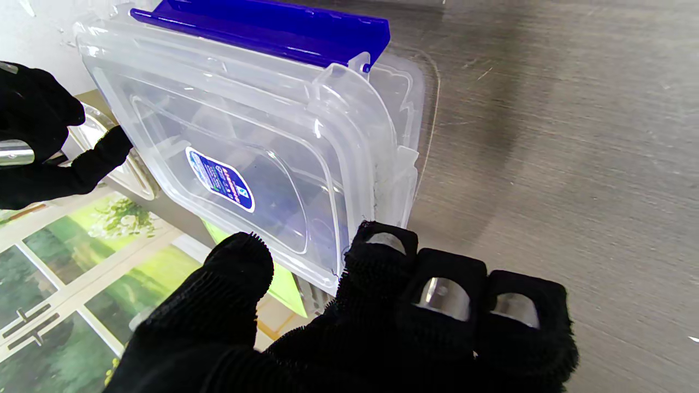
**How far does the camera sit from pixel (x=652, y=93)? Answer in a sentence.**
I'd estimate 4.1 inches.

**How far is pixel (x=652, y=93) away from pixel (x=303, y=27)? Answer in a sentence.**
The distance is about 5.2 inches.

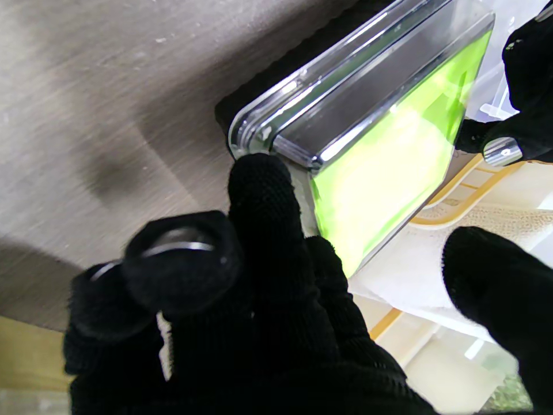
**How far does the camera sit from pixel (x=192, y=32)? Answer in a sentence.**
I'd estimate 4.9 inches.

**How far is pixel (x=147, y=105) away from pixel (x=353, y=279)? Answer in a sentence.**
The distance is about 13.5 inches.

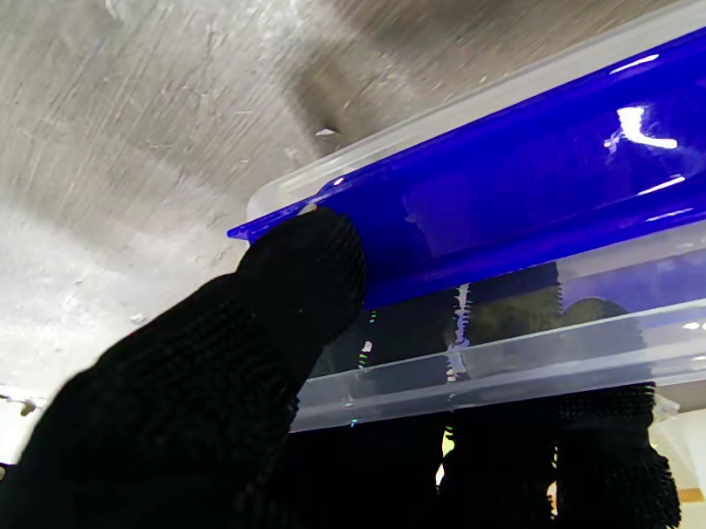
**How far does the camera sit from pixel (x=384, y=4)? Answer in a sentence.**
I'd estimate 4.9 inches.

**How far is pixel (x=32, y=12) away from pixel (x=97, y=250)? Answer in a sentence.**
The distance is about 5.1 inches.

